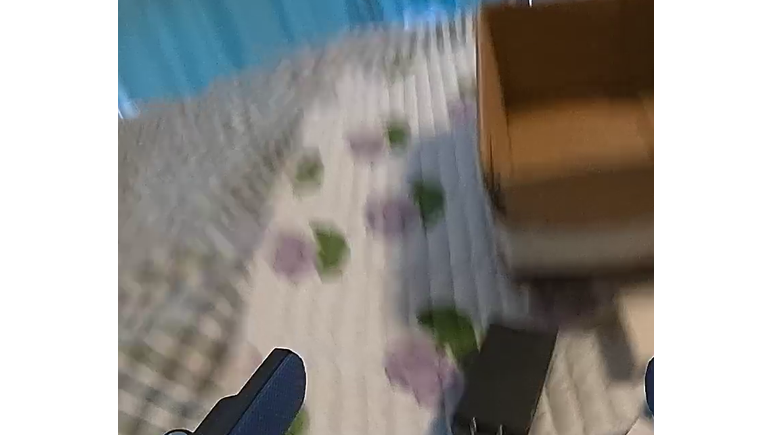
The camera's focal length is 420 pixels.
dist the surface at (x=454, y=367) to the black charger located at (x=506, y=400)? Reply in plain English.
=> Taking depth into account, the surface at (x=454, y=367) and the black charger located at (x=506, y=400) are 5.2 centimetres apart.
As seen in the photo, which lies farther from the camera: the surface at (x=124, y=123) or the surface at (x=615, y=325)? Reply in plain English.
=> For the surface at (x=124, y=123) versus the surface at (x=615, y=325), the deeper object is the surface at (x=124, y=123).
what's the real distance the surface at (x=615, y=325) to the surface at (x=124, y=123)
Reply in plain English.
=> Measured in 3D, the distance from the surface at (x=615, y=325) to the surface at (x=124, y=123) is 87.4 centimetres.
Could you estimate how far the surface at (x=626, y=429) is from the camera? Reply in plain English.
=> Along the camera's viewing axis, the surface at (x=626, y=429) is 16.8 centimetres out.
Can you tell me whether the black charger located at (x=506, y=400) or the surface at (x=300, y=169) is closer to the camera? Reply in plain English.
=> In the depth comparison of the black charger located at (x=506, y=400) and the surface at (x=300, y=169), the closer one is the black charger located at (x=506, y=400).
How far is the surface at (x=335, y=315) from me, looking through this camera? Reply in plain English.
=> The camera sees the surface at (x=335, y=315) at a depth of 24.7 centimetres.
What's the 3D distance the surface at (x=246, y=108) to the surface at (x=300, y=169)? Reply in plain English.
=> The real-world distance between the surface at (x=246, y=108) and the surface at (x=300, y=169) is approximately 21.3 centimetres.
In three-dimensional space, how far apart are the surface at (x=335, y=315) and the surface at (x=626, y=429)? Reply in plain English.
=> distance from the surface at (x=335, y=315) to the surface at (x=626, y=429) is roughly 17.7 centimetres
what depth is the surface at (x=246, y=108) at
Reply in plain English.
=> Measured from the camera, the surface at (x=246, y=108) is 50.8 centimetres away.
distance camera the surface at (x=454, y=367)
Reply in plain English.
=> Looking through the camera, the surface at (x=454, y=367) is about 22.5 centimetres away.
